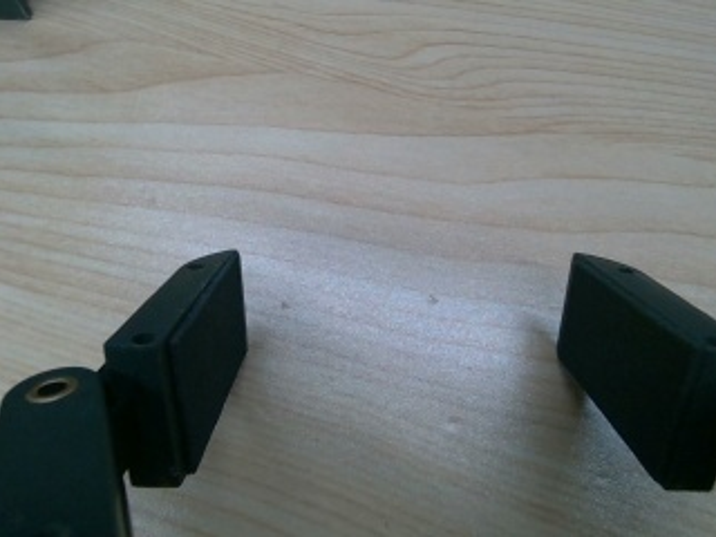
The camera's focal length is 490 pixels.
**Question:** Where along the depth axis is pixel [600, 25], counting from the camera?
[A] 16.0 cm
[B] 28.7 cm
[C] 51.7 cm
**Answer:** [A]

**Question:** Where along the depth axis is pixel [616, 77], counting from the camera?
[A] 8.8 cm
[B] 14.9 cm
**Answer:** [B]

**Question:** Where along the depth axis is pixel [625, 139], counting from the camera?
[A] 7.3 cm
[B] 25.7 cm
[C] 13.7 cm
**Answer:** [C]

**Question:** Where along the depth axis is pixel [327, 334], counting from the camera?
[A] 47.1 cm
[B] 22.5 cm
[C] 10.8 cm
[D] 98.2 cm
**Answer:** [C]

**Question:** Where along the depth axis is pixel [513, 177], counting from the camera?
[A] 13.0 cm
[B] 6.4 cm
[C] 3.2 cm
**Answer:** [A]

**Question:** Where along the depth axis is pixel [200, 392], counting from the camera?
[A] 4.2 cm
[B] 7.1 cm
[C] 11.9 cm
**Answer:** [B]

